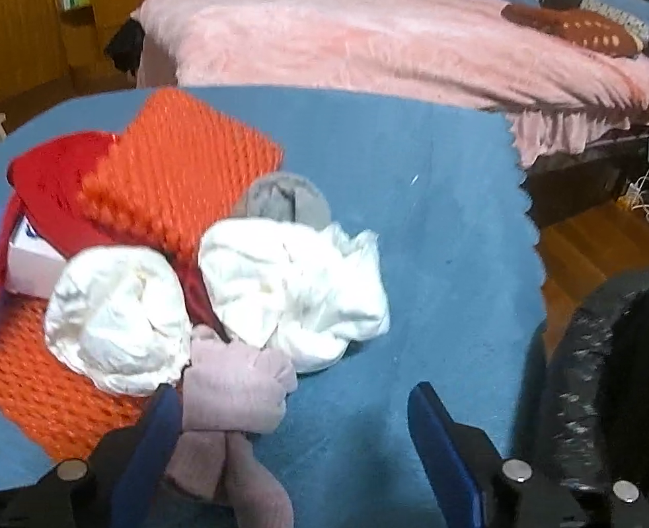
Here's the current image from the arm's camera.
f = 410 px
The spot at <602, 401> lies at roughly 5.2 inches from the camera.
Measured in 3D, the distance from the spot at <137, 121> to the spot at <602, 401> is 10.8 inches.
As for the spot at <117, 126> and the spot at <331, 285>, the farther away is the spot at <117, 126>.
